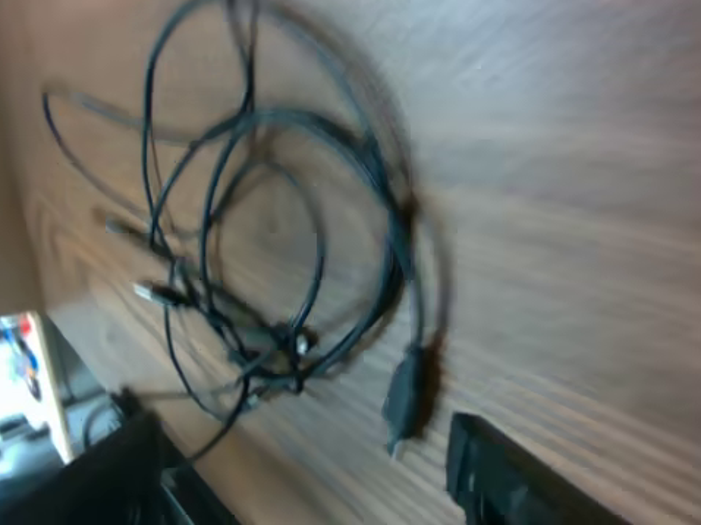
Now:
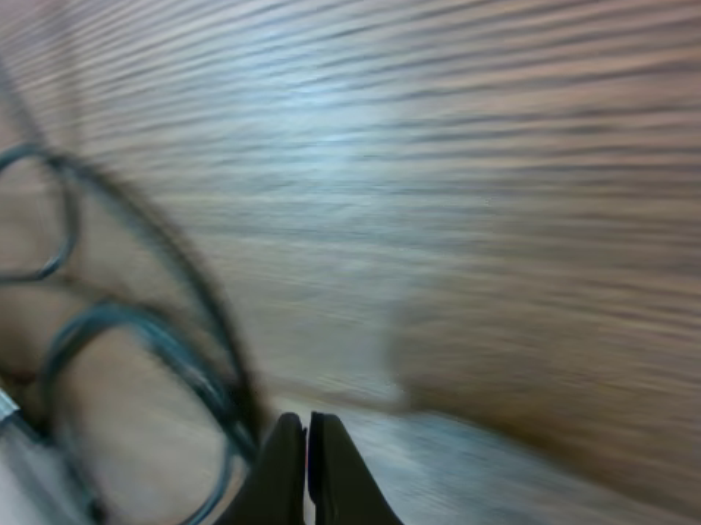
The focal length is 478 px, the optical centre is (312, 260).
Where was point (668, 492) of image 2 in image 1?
out of view
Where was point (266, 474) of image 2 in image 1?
on the gripper
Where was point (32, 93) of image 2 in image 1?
out of view
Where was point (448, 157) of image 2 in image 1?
out of view
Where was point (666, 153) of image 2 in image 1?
out of view
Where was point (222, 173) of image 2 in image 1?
out of view
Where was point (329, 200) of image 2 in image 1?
out of view
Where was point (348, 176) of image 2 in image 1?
out of view
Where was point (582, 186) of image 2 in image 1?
out of view
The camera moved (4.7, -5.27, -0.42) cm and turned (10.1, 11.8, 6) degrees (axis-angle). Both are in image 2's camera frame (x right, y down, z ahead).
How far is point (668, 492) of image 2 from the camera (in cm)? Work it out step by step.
Same point in image 1: out of view, so can't triangulate
Depth by eye ≈ 7.8 cm
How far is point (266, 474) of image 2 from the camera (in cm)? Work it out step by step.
Same point in image 1: it moves with the camera, so can't triangulate
Depth by eye ≈ 6.7 cm
